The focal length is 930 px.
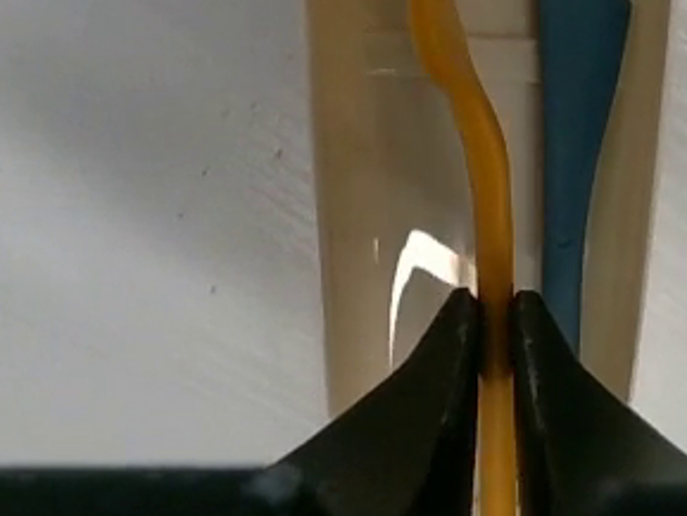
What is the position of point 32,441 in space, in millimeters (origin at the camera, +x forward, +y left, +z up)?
(203, 61, -37)

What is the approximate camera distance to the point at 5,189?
171 mm

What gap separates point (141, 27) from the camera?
150 millimetres

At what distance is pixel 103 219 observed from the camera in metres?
0.171

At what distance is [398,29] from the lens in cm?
14.2

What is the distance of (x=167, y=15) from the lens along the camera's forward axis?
14.8 centimetres

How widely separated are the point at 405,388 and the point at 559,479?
0.030m

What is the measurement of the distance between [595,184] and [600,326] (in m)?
0.028

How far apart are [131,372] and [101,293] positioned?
18mm

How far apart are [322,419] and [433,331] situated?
0.064 meters

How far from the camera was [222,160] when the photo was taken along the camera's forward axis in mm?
160

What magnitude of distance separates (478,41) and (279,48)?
31mm

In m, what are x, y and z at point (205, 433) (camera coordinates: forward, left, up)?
(0.193, 0.026, -0.034)

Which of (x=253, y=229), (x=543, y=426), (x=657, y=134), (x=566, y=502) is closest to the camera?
(x=566, y=502)

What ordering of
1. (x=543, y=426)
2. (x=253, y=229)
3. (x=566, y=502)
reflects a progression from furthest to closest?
(x=253, y=229) → (x=543, y=426) → (x=566, y=502)

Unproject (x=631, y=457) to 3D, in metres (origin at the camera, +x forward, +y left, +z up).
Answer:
(0.082, -0.026, -0.018)

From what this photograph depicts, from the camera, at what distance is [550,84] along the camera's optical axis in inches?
5.50

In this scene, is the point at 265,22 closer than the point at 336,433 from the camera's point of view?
No

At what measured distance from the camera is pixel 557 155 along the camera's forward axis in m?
0.145

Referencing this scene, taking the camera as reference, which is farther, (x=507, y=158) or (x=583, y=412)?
(x=507, y=158)

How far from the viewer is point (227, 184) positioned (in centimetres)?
16.2

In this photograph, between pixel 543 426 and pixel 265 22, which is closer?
pixel 543 426

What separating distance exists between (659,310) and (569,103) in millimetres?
43
